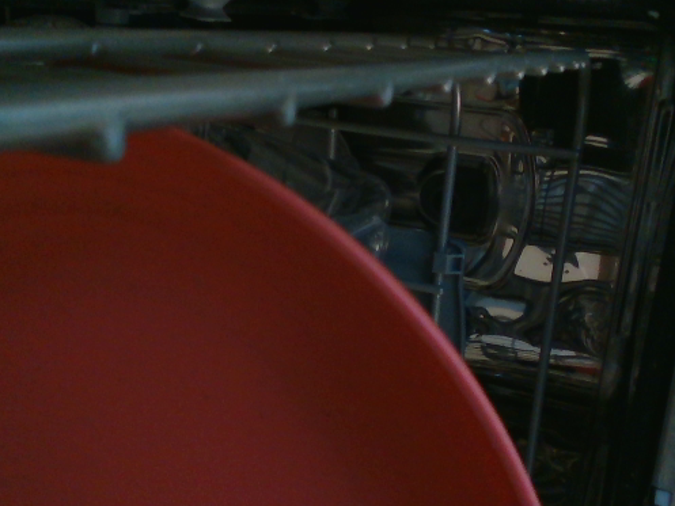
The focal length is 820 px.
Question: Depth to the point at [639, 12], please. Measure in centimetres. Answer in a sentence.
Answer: It's roughly 30.1 centimeters from the lens.

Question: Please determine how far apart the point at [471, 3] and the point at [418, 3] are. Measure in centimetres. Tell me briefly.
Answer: ~2.3 centimeters

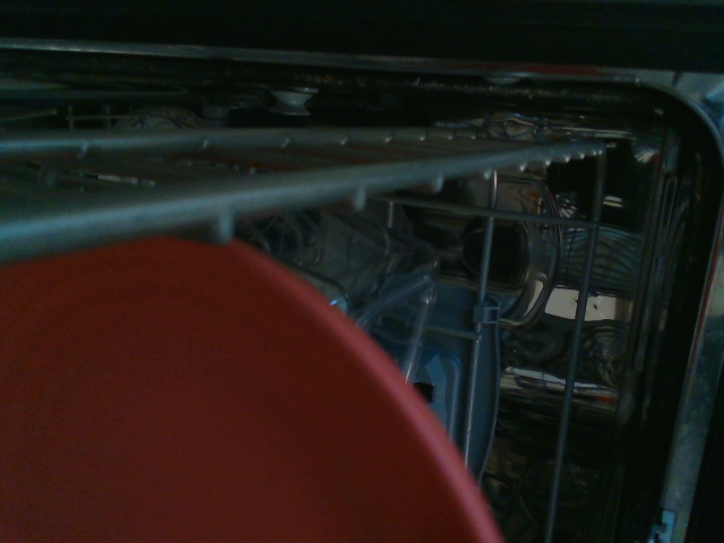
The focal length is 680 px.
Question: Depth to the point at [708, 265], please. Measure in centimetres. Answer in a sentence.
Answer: It's roughly 30.0 centimeters from the lens.

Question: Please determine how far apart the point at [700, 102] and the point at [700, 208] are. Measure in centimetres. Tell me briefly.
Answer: ~4.6 centimeters

